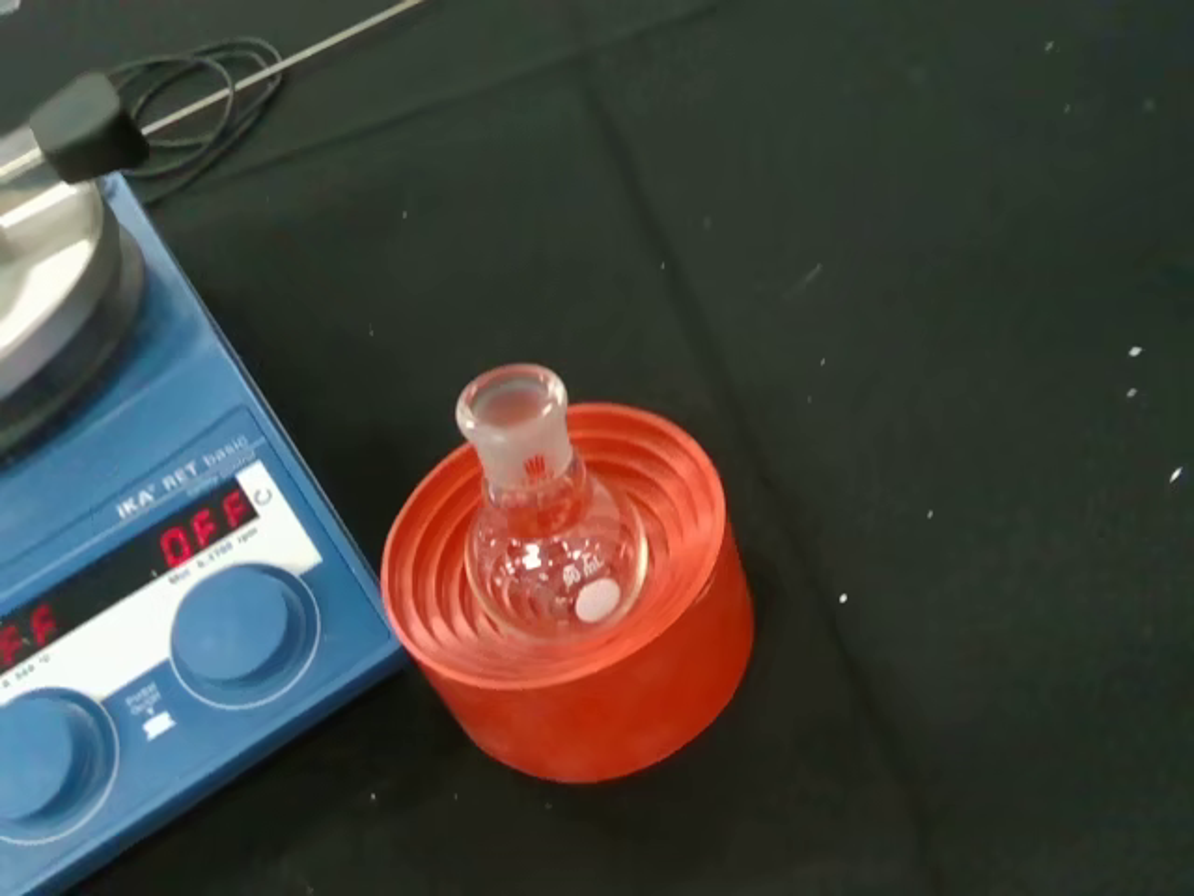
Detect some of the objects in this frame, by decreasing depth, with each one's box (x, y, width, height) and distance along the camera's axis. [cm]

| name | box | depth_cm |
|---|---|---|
| black cable | [108, 37, 176, 168] | 57.0 |
| metal rod | [0, 149, 43, 36] | 36.7 |
| blue hotplate stirrer | [0, 77, 401, 817] | 32.6 |
| red flask stand | [382, 405, 372, 377] | 27.8 |

